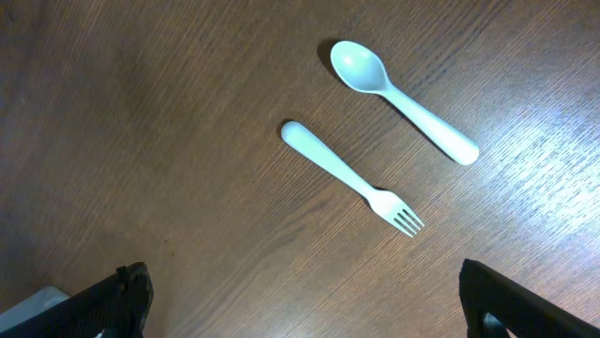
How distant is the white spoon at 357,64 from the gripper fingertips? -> About 0.210 m straight-line.
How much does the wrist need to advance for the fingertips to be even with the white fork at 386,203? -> 0.180 m in the pointing direction.
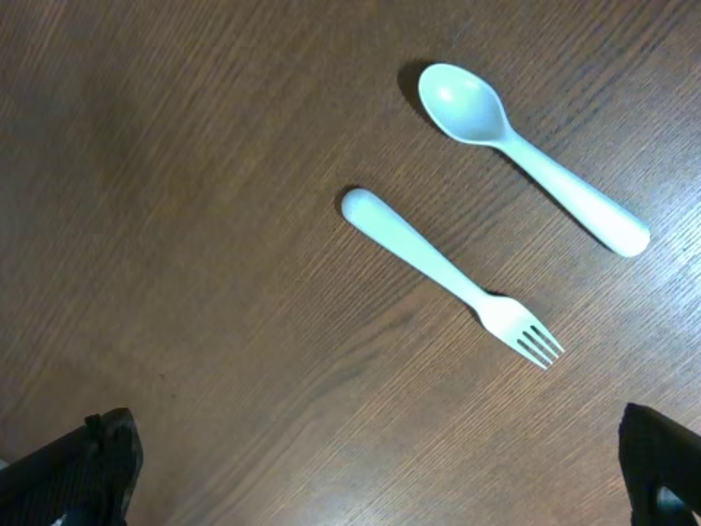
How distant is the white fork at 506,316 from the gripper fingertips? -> About 0.215 m straight-line.
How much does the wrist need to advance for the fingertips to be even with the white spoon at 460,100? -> 0.199 m in the pointing direction.
